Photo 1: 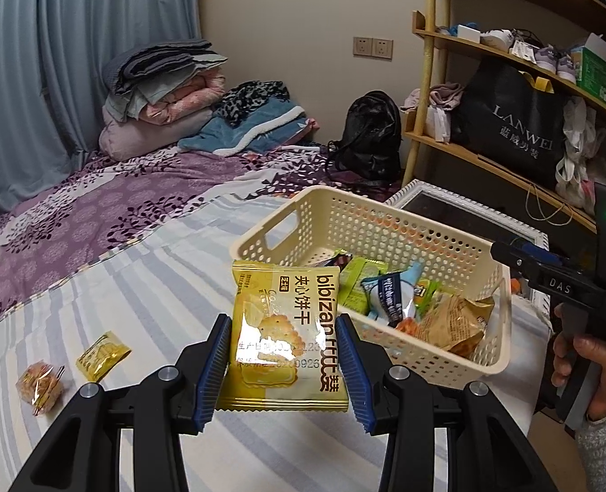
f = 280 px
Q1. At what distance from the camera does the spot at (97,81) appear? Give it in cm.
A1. approx. 96.7 cm

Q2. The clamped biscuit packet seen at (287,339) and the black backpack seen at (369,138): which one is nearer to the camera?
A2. the clamped biscuit packet

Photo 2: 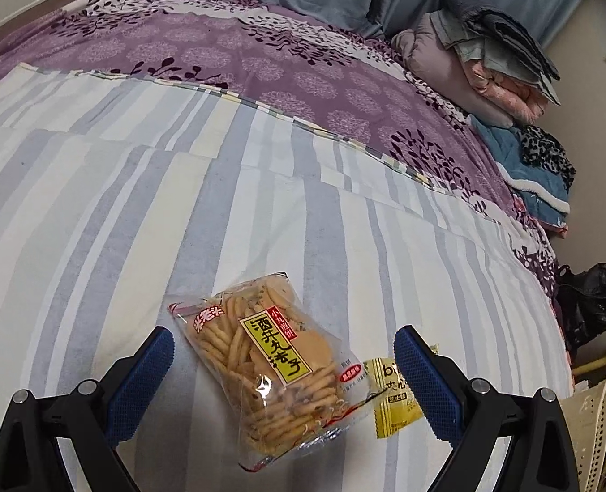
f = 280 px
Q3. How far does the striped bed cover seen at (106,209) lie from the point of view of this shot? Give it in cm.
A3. approx. 15.4 cm

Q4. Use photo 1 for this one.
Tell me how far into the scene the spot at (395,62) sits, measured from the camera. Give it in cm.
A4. approx. 84.9 cm

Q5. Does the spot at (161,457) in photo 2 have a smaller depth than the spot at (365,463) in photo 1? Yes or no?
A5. yes

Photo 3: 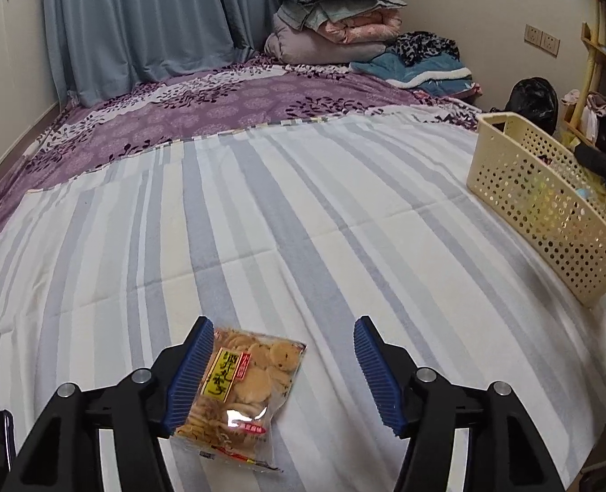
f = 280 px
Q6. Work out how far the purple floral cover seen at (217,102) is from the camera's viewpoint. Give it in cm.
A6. approx. 78.2 cm

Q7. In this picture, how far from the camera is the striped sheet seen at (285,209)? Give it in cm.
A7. approx. 29.9 cm

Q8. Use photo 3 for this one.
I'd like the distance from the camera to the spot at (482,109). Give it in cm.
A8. approx. 100.7 cm

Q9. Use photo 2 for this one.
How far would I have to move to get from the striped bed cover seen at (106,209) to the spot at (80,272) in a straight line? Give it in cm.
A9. approx. 5.0 cm

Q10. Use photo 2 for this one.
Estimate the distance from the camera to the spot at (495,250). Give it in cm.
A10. approx. 47.1 cm

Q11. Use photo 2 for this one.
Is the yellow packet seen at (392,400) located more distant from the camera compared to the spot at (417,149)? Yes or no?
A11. no

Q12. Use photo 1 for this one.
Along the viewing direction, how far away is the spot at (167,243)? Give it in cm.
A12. approx. 59.0 cm

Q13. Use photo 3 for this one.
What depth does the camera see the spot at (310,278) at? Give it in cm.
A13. approx. 23.7 cm

